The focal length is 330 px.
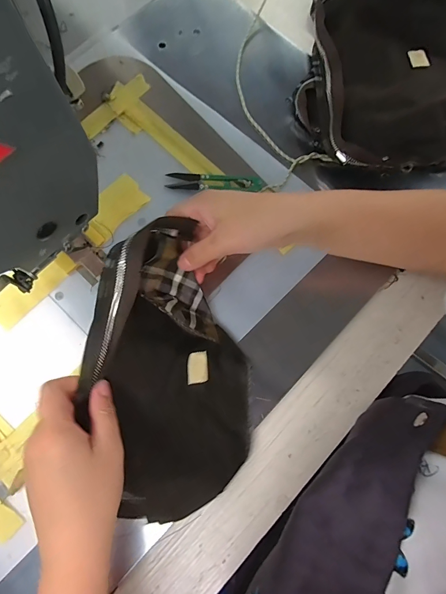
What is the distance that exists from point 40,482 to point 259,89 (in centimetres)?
45.6

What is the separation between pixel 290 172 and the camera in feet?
1.254

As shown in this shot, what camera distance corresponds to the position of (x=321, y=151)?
0.381 metres

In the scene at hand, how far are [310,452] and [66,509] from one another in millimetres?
217

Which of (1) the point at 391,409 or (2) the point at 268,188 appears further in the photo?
(2) the point at 268,188

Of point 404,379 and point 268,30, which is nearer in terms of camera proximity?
point 404,379

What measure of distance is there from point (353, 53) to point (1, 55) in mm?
400

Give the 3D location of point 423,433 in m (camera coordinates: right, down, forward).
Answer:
(0.139, 0.096, 0.231)

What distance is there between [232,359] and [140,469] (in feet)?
0.420

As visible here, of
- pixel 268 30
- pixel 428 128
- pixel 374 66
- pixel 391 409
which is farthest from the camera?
pixel 268 30

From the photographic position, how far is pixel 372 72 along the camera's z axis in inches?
15.05

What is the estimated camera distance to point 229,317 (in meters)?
0.348

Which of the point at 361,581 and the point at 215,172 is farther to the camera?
the point at 215,172

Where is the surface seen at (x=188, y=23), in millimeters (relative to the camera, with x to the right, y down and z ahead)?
(-44, -347, 436)

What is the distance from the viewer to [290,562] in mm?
235

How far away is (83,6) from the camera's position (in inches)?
17.61

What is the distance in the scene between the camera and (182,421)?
304mm

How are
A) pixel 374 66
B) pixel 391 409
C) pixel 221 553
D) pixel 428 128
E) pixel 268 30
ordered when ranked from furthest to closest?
pixel 268 30, pixel 374 66, pixel 428 128, pixel 221 553, pixel 391 409

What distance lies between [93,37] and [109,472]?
499 millimetres

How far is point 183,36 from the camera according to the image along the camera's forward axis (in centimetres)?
43.1

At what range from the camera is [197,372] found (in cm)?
31.8

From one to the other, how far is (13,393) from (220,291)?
226 mm

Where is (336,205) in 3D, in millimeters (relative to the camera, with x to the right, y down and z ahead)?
(95, -76, 283)
